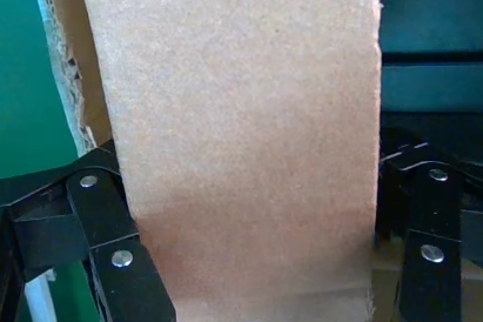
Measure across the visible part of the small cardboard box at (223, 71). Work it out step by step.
Actual span ≈ 5.6 cm
Endpoints: (100, 71), (380, 71)
Span in the image = 380 − 100 = 280 px
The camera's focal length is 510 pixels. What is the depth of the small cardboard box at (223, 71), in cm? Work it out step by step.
Depth = focal length × actual span ÷ span in the image = 510 × 5.6 ÷ 280 = 10.2 cm
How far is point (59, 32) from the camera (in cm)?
21.6
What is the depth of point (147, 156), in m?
0.11
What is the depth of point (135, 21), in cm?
10.0
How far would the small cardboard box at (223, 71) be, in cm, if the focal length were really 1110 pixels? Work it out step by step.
Depth = focal length × actual span ÷ span in the image = 1110 × 5.6 ÷ 280 = 22.2 cm
